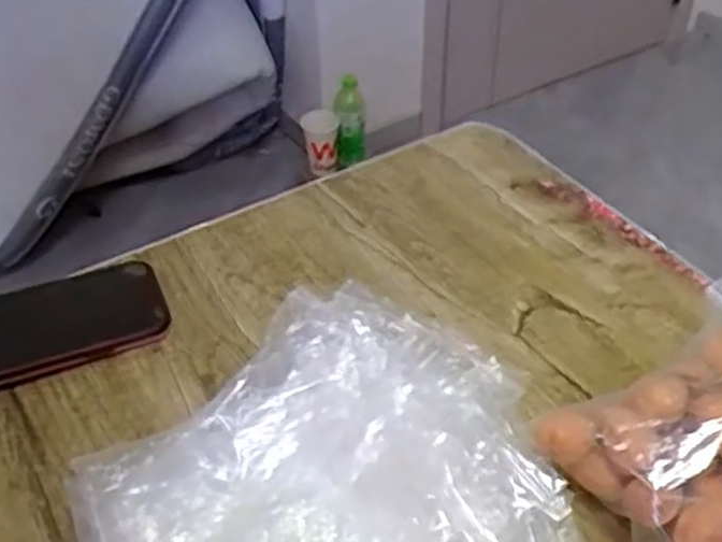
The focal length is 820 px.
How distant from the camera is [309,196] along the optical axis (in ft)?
2.38

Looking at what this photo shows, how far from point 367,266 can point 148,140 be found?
1.13 meters

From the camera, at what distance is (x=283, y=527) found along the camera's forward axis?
0.48m

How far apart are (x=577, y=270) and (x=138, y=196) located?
1415mm

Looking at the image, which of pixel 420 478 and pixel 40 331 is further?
pixel 40 331

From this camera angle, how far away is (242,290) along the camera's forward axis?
0.63m

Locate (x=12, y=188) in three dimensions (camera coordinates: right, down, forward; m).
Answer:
(-0.712, -0.168, 1.670)

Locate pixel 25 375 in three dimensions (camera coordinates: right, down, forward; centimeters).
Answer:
(-23.1, 7.2, 56.3)

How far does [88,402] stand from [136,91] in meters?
1.08

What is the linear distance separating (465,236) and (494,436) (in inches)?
8.60

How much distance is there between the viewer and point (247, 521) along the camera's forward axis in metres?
0.49

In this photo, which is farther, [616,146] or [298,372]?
[616,146]

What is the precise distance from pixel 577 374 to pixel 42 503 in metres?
0.37

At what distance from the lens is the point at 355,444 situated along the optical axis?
513 mm

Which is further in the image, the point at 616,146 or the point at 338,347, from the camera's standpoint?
the point at 616,146

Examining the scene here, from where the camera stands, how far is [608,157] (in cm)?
180.8

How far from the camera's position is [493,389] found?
0.54m

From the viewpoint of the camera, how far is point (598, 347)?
1.959ft

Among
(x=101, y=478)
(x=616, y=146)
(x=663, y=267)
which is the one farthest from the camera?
(x=616, y=146)

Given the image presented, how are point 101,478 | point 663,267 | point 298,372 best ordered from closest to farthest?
point 101,478
point 298,372
point 663,267

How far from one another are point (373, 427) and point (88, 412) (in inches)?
7.66

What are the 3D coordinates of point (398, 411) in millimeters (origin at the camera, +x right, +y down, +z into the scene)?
(24, 89, 521)

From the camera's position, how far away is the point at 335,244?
2.199ft
